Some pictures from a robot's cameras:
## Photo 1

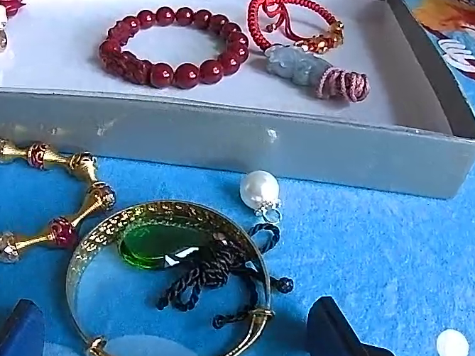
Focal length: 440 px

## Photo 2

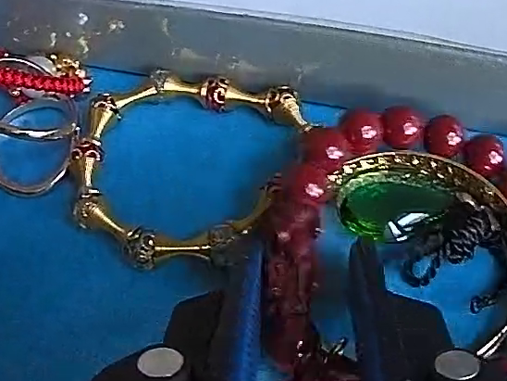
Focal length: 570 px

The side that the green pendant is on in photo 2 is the right.
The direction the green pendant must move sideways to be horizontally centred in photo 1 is right.
